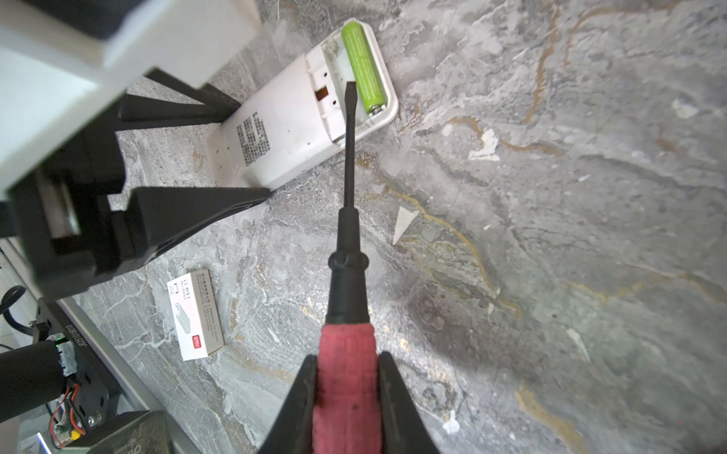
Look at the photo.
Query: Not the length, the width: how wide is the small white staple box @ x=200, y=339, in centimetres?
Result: 3.1 cm
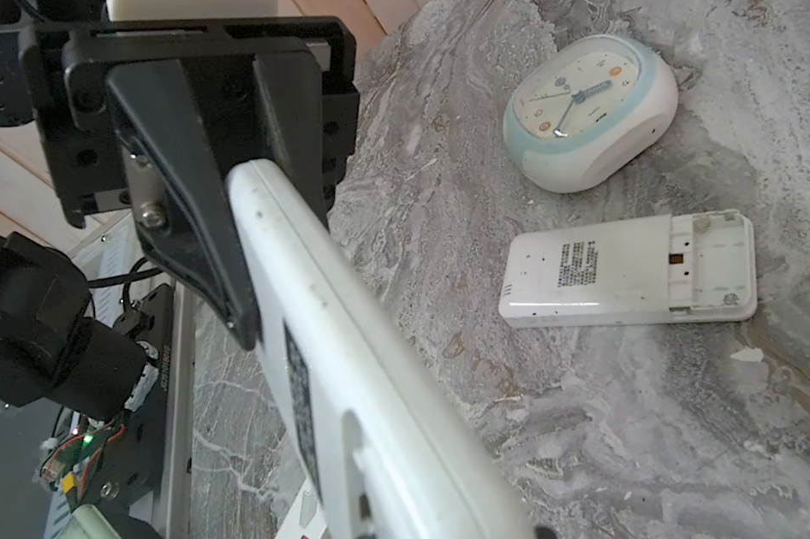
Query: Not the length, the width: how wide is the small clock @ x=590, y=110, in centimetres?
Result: 10.2 cm
